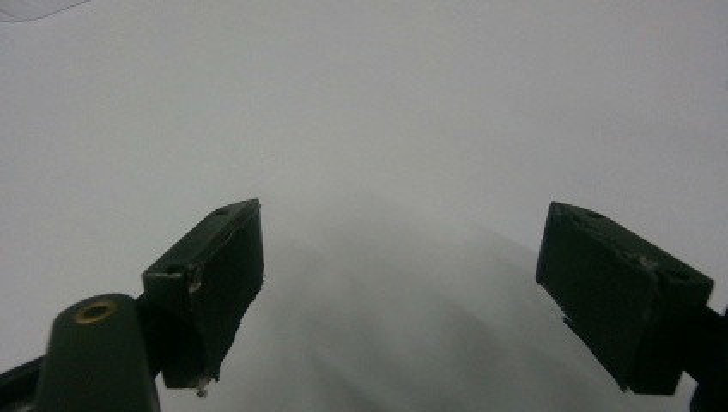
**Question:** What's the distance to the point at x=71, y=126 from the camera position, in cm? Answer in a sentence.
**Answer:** The camera is 19.2 cm from the point at x=71, y=126.

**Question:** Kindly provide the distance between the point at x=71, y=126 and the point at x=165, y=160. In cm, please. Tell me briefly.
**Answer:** Just about 6.3 cm.

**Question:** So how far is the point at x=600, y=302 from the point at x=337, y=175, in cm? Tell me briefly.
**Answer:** Looks like 11.8 cm.

